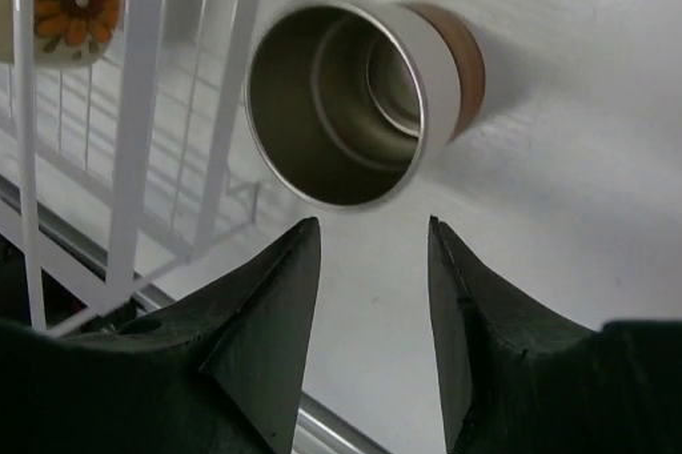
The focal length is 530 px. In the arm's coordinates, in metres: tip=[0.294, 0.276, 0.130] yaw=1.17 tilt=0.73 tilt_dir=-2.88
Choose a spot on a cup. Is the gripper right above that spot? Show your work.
Cup: at (360, 89)
Going straight down, the gripper lands at: (501, 137)
Gap right in the image ≈ -0.069 m
Gap up in the image ≈ 0.019 m
Image right, in the arm's axes = (cos(yaw), sin(yaw)) = (cos(1.17), sin(1.17)) = (0.390, 0.921)
Image up, in the arm's axes = (-sin(yaw), cos(yaw)) = (-0.921, 0.390)
Move = gap right × image right + gap up × image up = -0.069 × (0.390, 0.921) + 0.019 × (-0.921, 0.390) = (-0.044, -0.056) m
Goal = tip + move = (0.294, 0.276) + (-0.044, -0.056) = (0.250, 0.220) m
Distance to move = √((-0.044)² + (-0.056)²) = 0.071 m
Lined up (within 0.02 m)? 0.071 ≥ 0.02, so no
